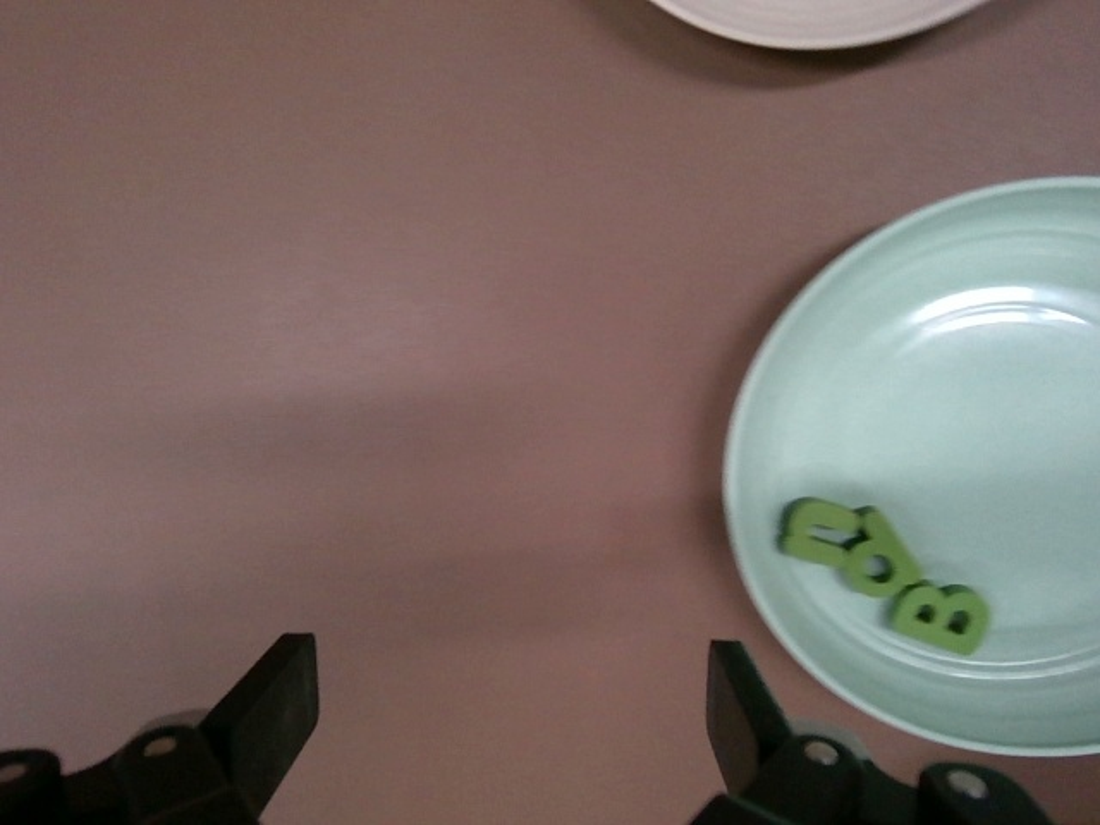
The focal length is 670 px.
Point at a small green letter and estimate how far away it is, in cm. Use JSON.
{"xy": [946, 617], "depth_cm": 24.7}
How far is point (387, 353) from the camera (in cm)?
28.9
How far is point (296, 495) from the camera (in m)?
0.308
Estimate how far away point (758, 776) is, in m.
0.101
